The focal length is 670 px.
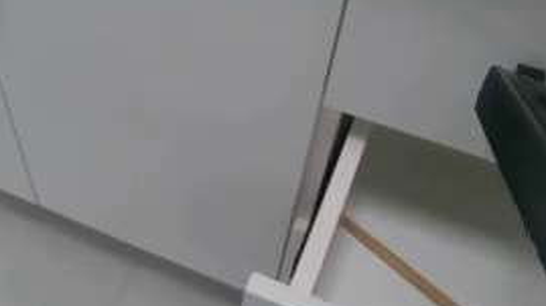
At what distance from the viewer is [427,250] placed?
701mm

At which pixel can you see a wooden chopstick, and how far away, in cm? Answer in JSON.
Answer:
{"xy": [435, 296], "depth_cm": 67.2}

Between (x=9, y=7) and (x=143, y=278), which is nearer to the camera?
(x=9, y=7)

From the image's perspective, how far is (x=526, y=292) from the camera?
68.6cm

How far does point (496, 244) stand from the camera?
719mm

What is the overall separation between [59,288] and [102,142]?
0.333 metres

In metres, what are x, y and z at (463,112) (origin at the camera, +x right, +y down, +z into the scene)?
(0.143, -0.032, 0.525)

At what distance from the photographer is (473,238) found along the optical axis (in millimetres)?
719

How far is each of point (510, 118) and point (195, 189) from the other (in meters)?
0.622

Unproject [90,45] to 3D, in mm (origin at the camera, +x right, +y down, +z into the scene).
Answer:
(-175, -103, 610)

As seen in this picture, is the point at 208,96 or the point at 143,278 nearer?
the point at 208,96

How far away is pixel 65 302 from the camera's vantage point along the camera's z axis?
3.094 ft

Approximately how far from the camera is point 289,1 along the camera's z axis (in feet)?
1.618

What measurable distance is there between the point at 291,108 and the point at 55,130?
311 millimetres

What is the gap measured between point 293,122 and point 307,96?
40mm

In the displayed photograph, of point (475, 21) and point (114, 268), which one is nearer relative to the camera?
point (475, 21)

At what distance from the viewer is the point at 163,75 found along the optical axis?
60.7 cm

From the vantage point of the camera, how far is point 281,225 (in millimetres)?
728
